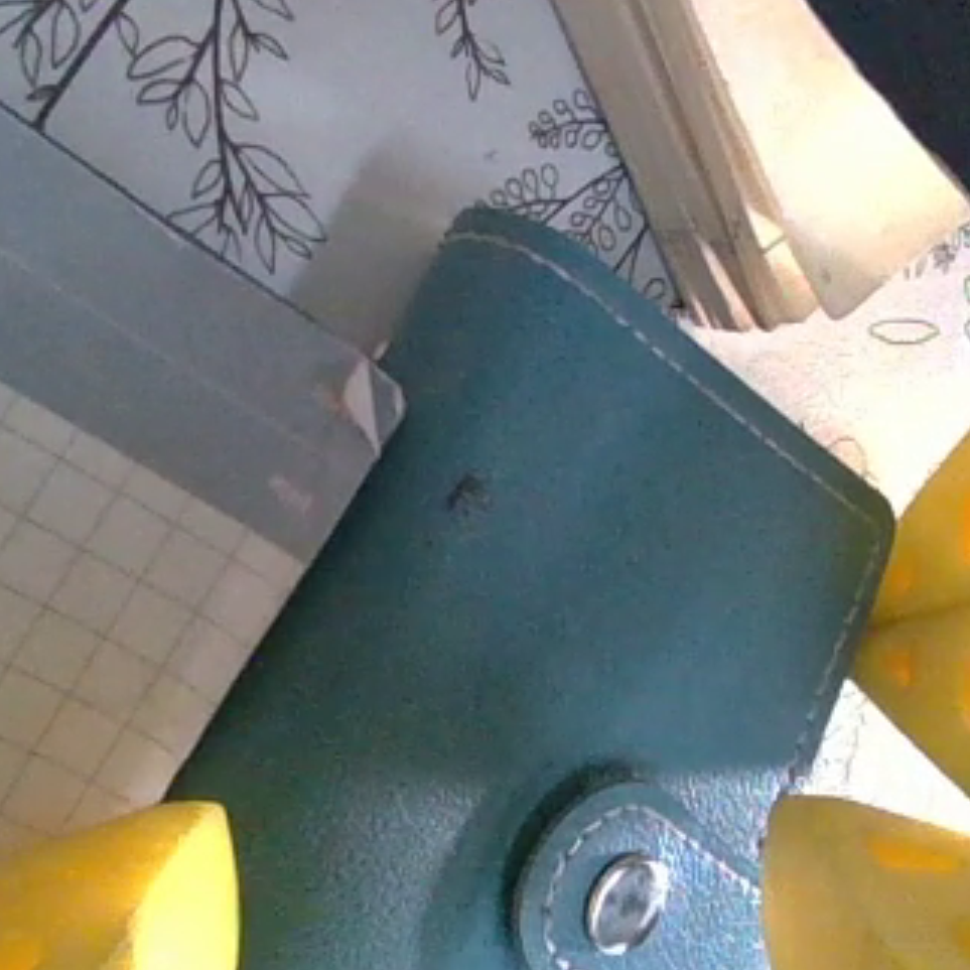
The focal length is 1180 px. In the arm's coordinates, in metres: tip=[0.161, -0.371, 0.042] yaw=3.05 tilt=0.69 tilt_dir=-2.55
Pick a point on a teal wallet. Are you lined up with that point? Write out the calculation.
Teal wallet: pixel (527, 569)
Spot straight below the gripper: (435, 811)
Offset right in the picture ~ 0.010 m
Offset up in the picture ~ 0.021 m
Picture right, in the arm's axes = (cos(yaw), sin(yaw)) = (cos(3.05), sin(3.05)) = (-0.996, 0.091)
Picture up, in the arm's axes = (-sin(yaw), cos(yaw)) = (-0.091, -0.996)
Move = offset right * picture right + offset up * picture up = 0.010 * (-0.996, 0.091) + 0.021 * (-0.091, -0.996) = (-0.012, -0.020) m
Target = tip + move = (0.161, -0.371) + (-0.012, -0.020) = (0.149, -0.391) m
Length of the move = sqrt((-0.012)**2 + (-0.020)**2) = 0.023 m
Lined up (within 0.02 m)? 0.023 >= 0.02, so no
